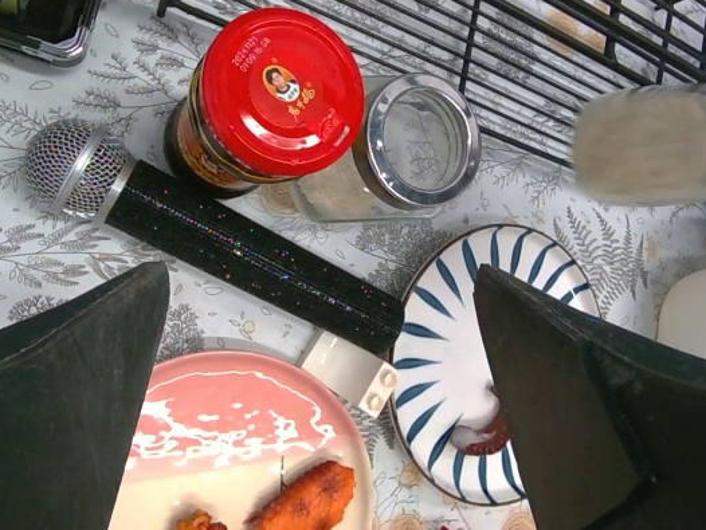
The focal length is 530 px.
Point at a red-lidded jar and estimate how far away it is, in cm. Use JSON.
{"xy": [270, 113], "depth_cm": 19.7}
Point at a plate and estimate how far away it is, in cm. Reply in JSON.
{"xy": [442, 395], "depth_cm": 37.1}
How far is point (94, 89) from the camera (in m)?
0.299
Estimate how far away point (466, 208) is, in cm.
39.8
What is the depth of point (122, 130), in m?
0.304
